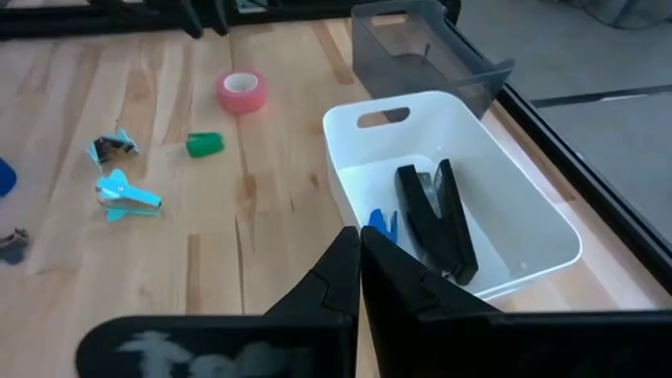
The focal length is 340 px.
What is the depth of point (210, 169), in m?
0.367
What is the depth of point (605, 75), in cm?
222.2
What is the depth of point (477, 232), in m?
0.327
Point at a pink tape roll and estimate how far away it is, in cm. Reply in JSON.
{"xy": [242, 84], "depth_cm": 44.3}
